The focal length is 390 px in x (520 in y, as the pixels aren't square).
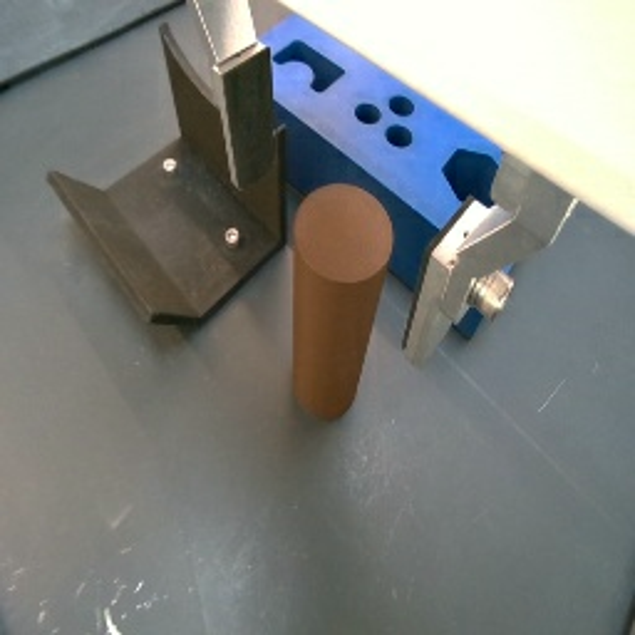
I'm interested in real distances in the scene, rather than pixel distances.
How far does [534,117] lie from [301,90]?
0.241 meters

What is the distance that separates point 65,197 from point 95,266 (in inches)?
1.56

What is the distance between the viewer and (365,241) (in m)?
0.153

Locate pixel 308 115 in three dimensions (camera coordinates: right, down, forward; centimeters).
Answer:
(-0.1, -10.4, 26.6)

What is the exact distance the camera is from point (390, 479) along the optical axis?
215 millimetres

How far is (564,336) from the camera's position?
25.9 cm

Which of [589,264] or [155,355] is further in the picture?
[589,264]

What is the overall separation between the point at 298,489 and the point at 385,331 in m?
0.096

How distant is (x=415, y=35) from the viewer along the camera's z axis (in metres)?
0.072

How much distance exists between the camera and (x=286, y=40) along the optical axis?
305 mm

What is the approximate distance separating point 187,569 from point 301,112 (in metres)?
0.221

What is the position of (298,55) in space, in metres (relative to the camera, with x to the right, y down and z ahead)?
(-0.009, -0.159, 0.313)

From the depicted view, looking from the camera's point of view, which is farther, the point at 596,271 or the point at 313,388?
the point at 596,271

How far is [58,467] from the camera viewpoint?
0.210 meters

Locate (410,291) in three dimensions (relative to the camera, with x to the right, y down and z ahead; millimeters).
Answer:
(70, -14, 270)

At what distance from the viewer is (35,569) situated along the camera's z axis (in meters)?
0.190

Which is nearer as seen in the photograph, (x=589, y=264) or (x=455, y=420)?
(x=455, y=420)

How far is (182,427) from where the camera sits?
222mm

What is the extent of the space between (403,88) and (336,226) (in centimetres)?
17.2

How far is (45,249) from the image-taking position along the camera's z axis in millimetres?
272

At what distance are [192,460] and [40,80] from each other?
1.044ft

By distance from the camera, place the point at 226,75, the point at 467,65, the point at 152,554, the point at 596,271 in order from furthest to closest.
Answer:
the point at 596,271
the point at 152,554
the point at 226,75
the point at 467,65

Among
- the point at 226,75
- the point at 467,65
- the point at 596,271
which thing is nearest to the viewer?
the point at 467,65
